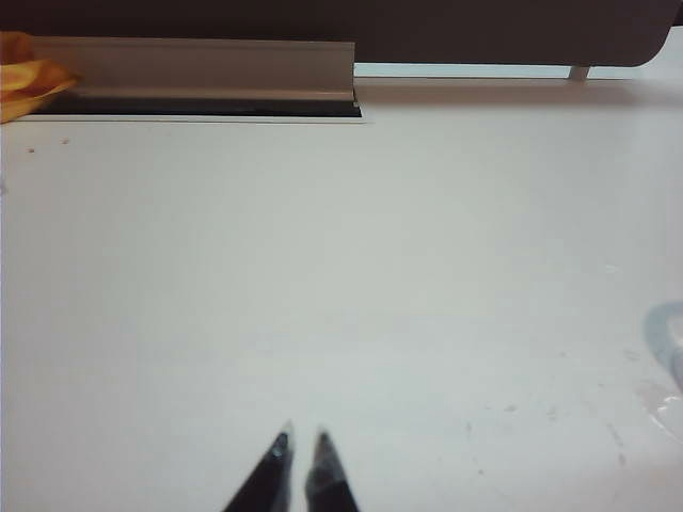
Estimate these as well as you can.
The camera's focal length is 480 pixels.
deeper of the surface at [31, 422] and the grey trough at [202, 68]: the grey trough at [202, 68]
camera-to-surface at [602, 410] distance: 24.2cm
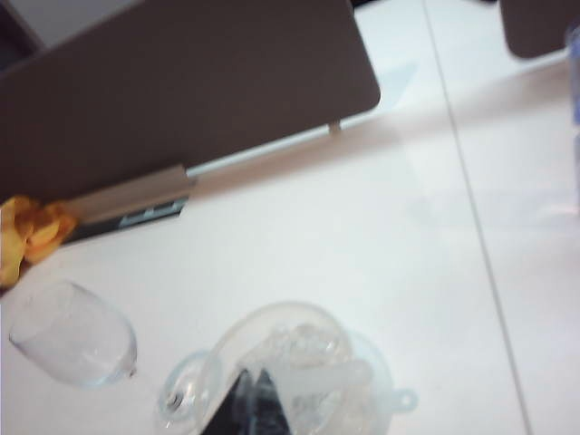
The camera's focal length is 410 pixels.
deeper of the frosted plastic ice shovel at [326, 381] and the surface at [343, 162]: the surface at [343, 162]
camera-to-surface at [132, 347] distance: 40.9cm
